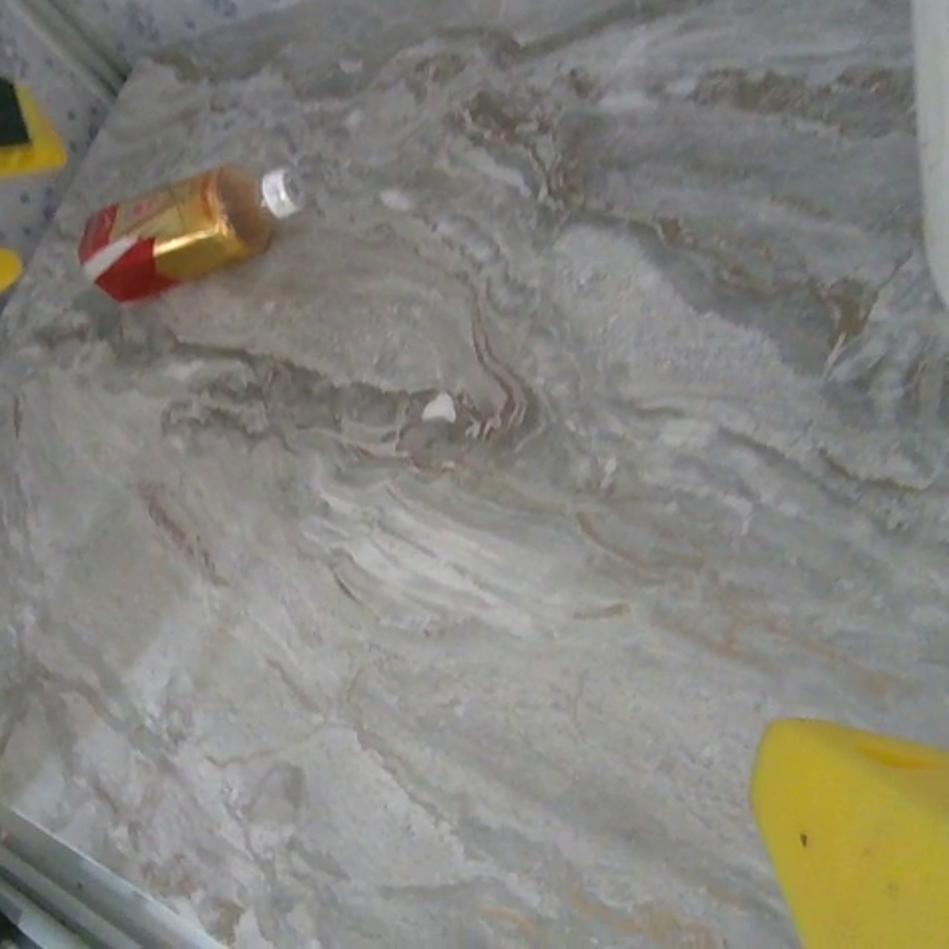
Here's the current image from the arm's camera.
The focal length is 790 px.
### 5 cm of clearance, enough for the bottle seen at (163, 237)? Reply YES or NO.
NO

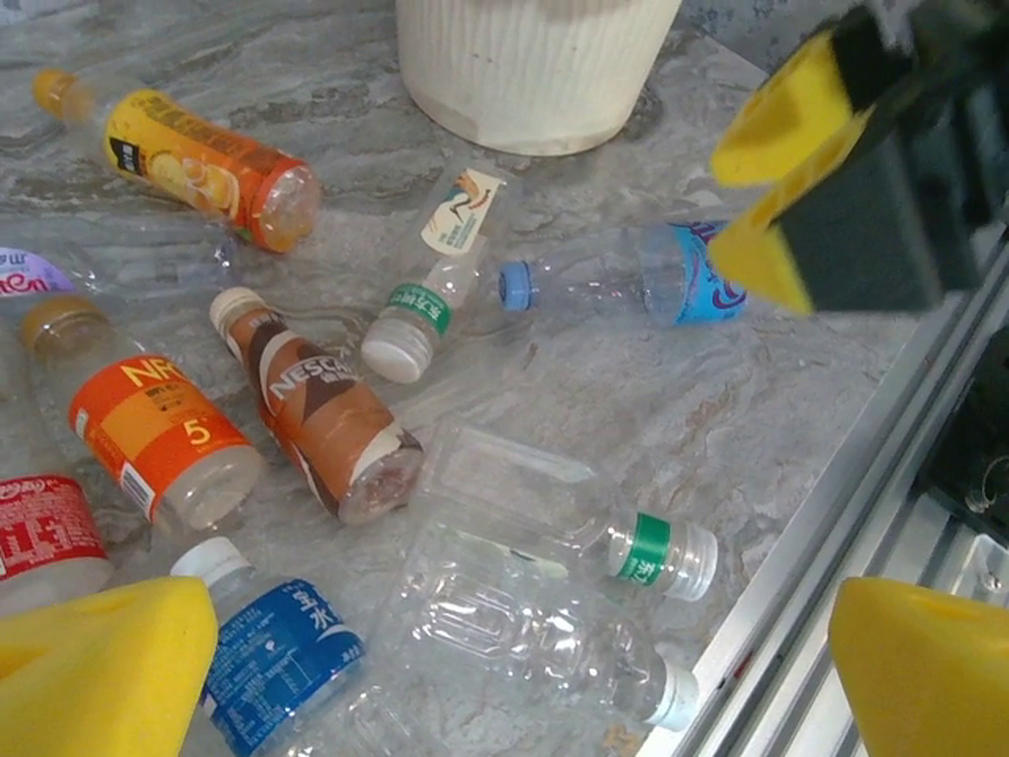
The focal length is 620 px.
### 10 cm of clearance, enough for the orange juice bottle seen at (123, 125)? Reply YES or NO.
YES

